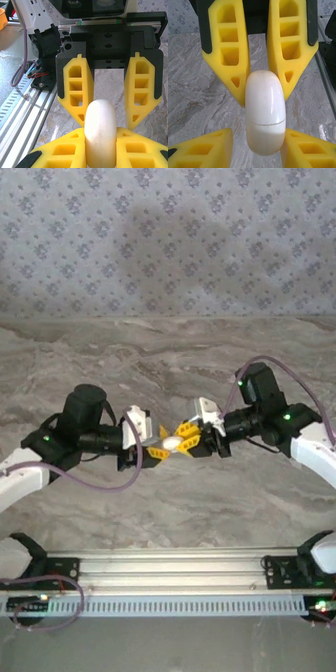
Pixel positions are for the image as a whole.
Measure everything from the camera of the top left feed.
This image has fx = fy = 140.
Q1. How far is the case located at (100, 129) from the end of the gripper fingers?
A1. 0.020 metres

